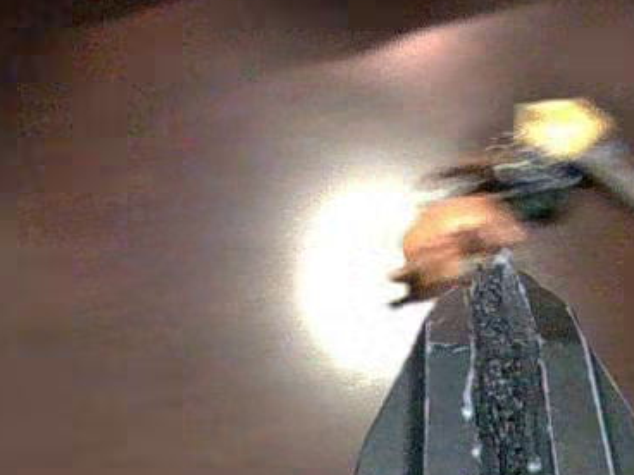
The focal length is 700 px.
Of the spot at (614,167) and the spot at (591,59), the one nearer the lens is the spot at (614,167).
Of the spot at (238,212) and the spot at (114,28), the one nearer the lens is the spot at (238,212).
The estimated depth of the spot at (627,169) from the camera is 18.8 centimetres.
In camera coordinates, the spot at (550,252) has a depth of 18.3 centimetres.
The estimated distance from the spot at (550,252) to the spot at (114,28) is 16.3 centimetres.
